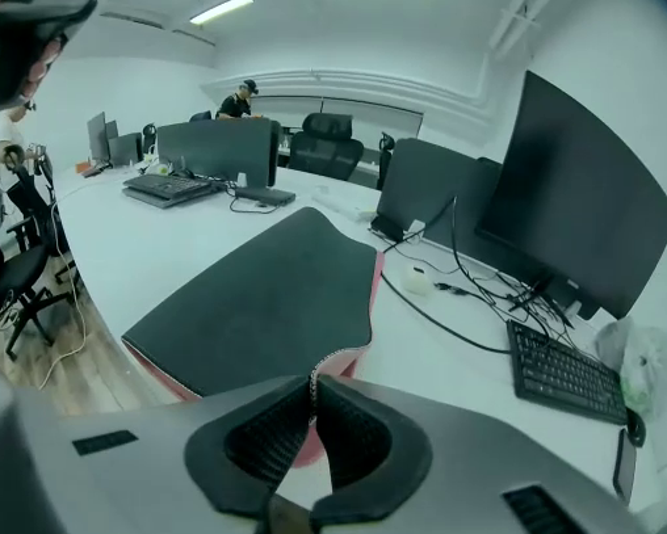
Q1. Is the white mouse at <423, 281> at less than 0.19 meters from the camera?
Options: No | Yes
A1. No

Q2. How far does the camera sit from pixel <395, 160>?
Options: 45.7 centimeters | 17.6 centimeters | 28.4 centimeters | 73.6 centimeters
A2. 45.7 centimeters

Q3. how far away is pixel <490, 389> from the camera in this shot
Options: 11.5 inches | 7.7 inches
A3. 7.7 inches

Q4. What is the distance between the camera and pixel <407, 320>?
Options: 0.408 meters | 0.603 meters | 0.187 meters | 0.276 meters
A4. 0.276 meters

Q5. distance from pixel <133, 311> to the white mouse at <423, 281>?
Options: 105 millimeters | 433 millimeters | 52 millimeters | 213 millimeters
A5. 433 millimeters

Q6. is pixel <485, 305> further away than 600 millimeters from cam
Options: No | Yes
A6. No

